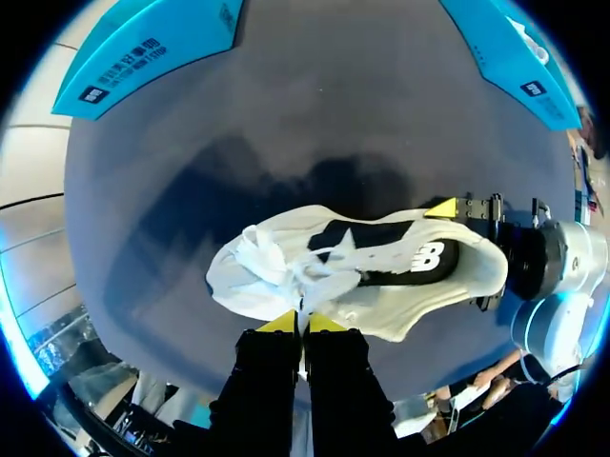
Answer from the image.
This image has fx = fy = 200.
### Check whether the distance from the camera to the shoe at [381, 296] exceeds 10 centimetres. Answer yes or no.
Yes.

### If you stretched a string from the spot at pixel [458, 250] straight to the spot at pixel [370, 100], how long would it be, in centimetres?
19.7 centimetres.

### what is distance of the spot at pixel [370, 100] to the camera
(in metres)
0.189 metres.

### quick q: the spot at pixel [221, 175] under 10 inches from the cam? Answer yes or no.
Yes.

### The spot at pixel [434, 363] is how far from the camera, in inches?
10.2 inches.

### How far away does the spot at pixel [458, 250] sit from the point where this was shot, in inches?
6.7 inches.

